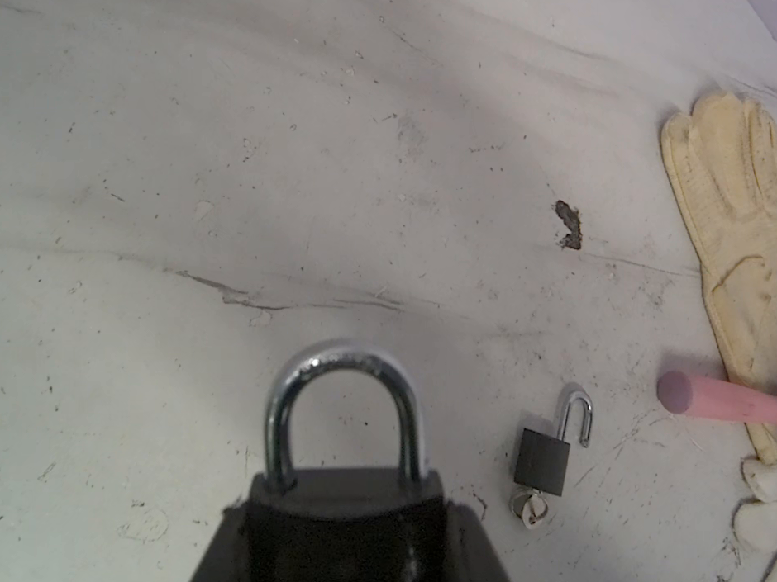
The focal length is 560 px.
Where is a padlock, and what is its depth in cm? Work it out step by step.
Location: (346, 528)
Endpoints: (247, 511), (445, 511)
Apparent size = 445 - 247 = 198 px
Physical size ≈ 3.1 cm
Depth = focal length * physical size / apparent size = 560 * 3.1 / 198 = 8.8 cm
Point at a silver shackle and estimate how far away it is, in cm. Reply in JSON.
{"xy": [325, 363], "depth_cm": 8.9}
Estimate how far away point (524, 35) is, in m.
0.356
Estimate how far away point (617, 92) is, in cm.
38.5
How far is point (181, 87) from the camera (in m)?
0.265
